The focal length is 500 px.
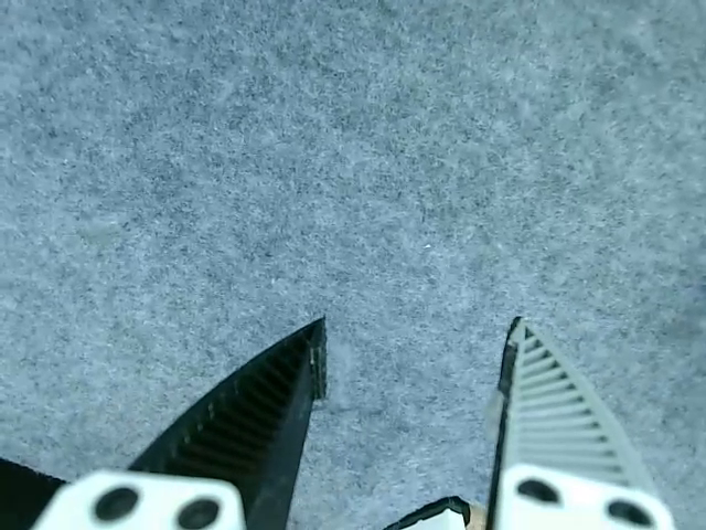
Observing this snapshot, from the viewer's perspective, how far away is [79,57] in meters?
0.179

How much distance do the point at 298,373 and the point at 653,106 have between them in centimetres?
15.8

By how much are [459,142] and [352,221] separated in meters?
0.050

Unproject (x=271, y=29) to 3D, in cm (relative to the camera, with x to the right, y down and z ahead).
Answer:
(-2.7, -8.1, 17.3)

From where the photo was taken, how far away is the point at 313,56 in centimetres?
17.6

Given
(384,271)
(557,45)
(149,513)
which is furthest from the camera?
(384,271)

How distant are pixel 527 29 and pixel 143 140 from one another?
5.64 inches

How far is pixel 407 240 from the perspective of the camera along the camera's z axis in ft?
0.652

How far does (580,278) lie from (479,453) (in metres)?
0.095

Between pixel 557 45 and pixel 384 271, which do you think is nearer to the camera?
pixel 557 45

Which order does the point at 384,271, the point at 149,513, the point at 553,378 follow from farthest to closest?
the point at 384,271
the point at 553,378
the point at 149,513

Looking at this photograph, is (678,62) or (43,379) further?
(43,379)

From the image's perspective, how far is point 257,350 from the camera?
0.722 feet

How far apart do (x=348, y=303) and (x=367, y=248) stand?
26 mm

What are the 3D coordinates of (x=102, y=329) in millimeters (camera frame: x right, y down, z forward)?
(-110, 29, 220)

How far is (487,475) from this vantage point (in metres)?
0.240

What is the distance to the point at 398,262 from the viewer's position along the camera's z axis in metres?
0.202

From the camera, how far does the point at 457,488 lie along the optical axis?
0.244 metres

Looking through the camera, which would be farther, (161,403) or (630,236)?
(161,403)

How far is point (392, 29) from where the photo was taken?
0.172 meters

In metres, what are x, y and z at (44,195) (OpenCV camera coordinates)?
(-0.121, -0.027, 0.198)

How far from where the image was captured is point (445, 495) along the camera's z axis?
0.807ft

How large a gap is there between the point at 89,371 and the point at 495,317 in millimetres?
183
